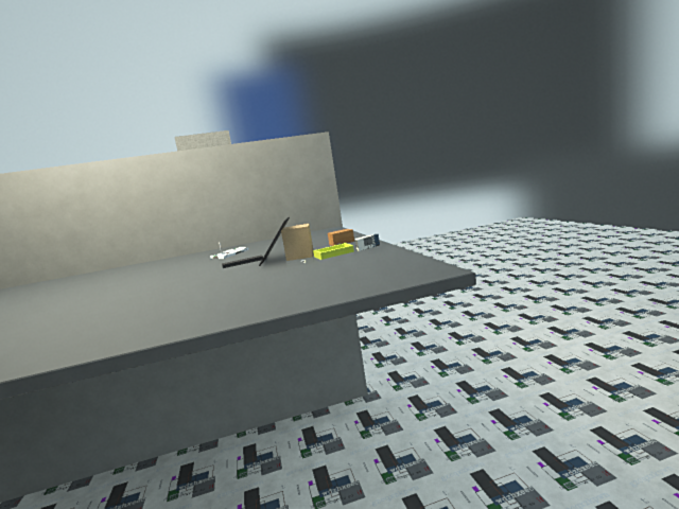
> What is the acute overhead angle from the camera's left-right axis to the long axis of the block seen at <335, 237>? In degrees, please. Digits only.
26
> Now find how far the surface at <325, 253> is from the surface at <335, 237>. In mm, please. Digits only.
198
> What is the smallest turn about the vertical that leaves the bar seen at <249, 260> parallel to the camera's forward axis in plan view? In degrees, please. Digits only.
71
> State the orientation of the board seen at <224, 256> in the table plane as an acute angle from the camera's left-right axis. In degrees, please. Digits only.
61
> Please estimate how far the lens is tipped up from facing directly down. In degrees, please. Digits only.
78
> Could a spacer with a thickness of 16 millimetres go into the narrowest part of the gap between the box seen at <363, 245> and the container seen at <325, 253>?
no
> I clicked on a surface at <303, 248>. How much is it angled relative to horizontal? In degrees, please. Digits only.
90
